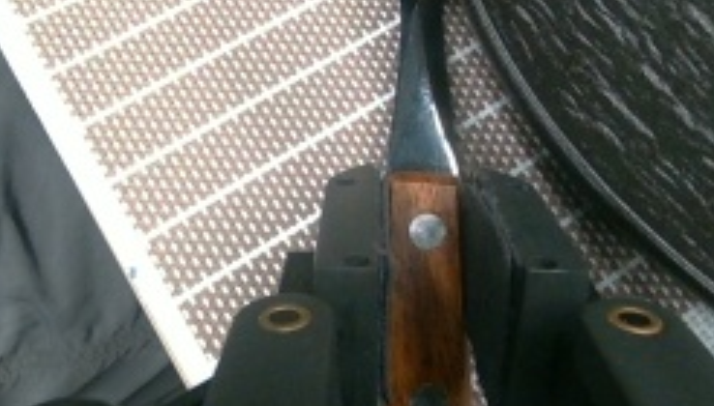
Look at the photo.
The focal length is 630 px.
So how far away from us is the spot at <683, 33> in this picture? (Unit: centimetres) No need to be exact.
about 11 centimetres
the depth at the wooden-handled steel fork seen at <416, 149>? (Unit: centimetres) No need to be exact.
about 10 centimetres
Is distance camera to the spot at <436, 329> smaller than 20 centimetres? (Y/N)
Y
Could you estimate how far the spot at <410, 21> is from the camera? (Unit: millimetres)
about 118 millimetres
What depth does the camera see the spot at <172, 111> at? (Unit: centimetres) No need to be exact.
about 12 centimetres
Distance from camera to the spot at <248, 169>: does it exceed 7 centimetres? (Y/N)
Y
